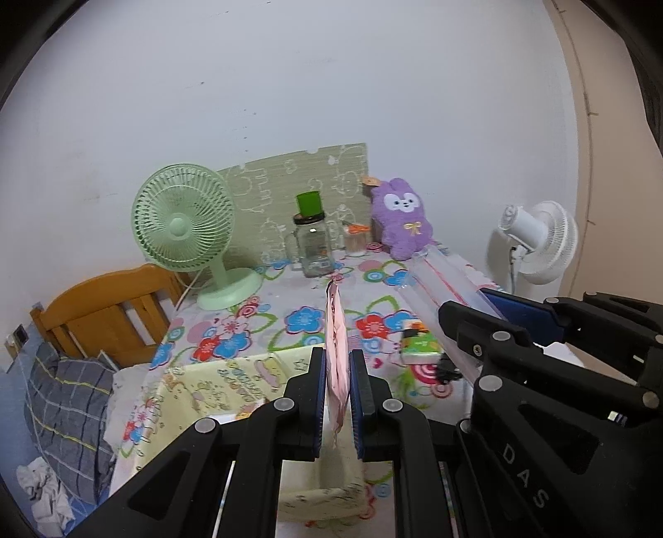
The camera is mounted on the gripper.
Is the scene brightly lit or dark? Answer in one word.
Bright
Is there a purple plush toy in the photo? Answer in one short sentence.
Yes, there is a purple plush toy.
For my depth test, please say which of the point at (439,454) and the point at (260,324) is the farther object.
The point at (260,324).
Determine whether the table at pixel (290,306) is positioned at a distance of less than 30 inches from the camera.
Yes.
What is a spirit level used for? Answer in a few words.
Checking that a surface is level
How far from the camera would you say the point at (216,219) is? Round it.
16 inches.
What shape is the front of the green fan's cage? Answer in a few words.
Round, like a circle
